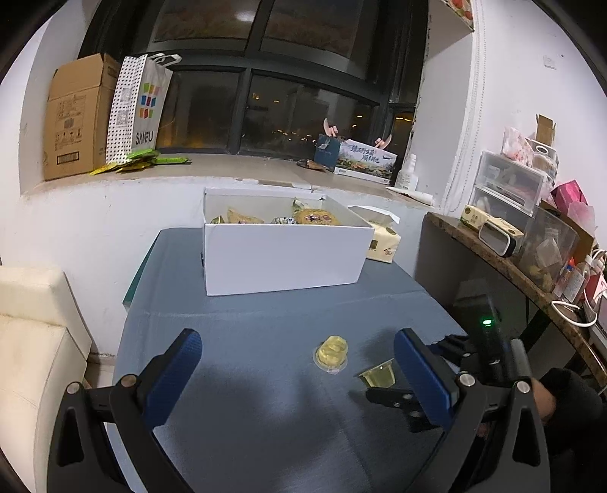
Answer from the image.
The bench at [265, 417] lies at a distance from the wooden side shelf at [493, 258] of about 68 cm.
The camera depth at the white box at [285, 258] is 35 cm.
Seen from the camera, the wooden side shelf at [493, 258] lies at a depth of 49 cm.
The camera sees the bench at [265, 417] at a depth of 20 cm.
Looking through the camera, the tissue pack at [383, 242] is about 52 cm away.
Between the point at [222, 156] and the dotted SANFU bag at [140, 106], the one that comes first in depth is the dotted SANFU bag at [140, 106].
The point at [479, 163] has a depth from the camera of 70 cm.
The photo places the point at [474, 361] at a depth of 17 cm.
